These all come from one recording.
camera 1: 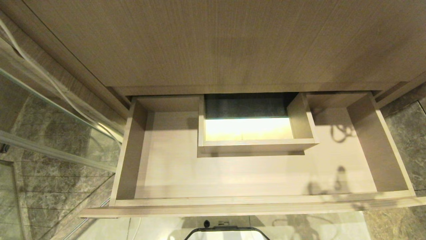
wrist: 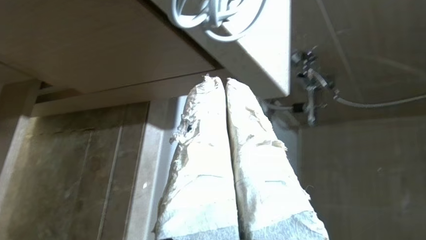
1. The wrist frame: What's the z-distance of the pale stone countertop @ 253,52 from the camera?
Roughly 0.34 m from the viewpoint.
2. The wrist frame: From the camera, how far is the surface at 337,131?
It's roughly 1.25 m from the lens.
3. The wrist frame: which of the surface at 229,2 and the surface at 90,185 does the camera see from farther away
That's the surface at 90,185.
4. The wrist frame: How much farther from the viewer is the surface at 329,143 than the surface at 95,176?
Roughly 0.67 m.
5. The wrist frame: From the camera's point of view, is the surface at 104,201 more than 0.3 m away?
Yes
